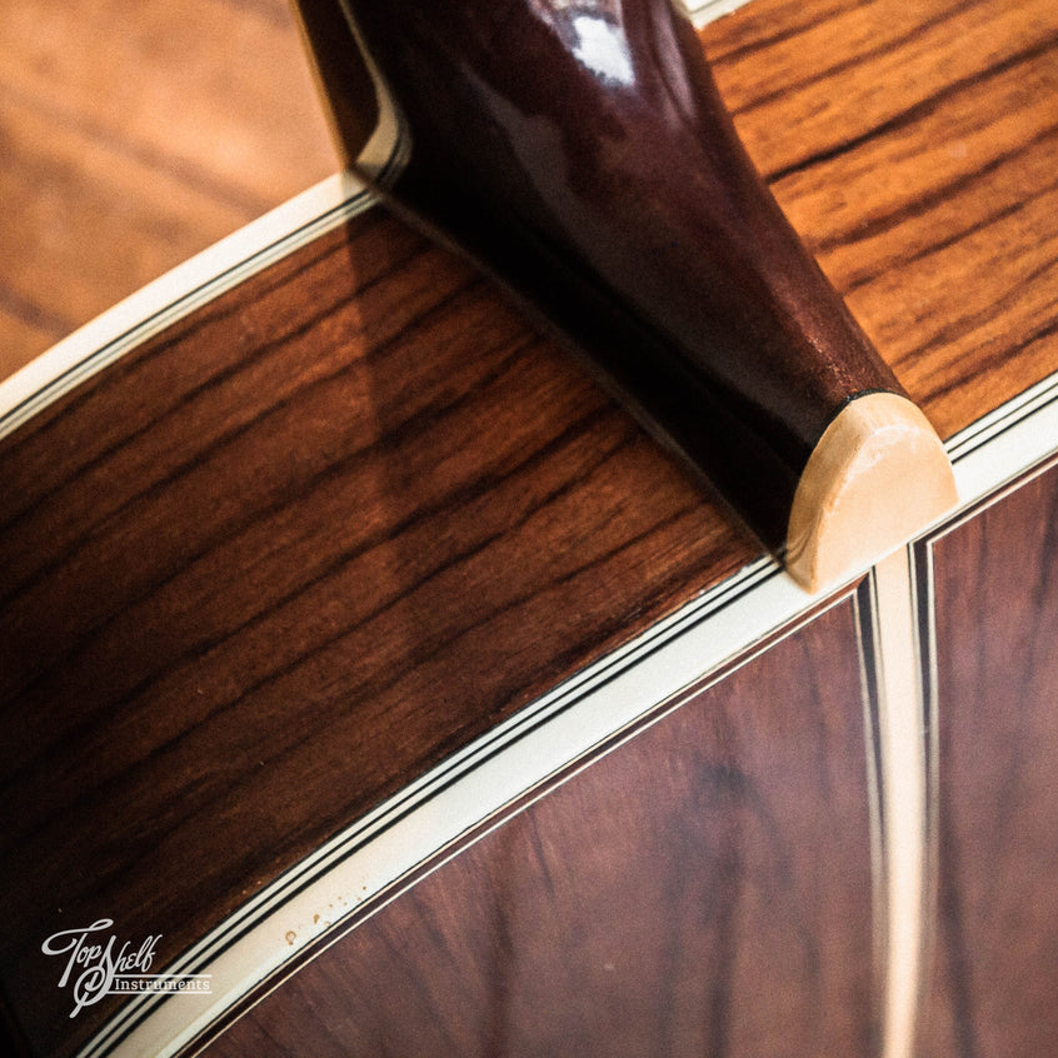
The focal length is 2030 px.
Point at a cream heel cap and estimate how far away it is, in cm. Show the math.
Position in the image: (866, 488)
Endpoints: (802, 585), (919, 412)
Span in pixels = sqrt((919 - 802)**2 + (585 - 412)**2) = 209 px
Physical span ~ 3.2 cm
Distance from the camera = focal length * physical span / span in pixels = 2030 * 3.2 / 209 = 31.1 cm
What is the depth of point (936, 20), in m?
0.385
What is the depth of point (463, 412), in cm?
34.3
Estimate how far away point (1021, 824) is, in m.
0.357
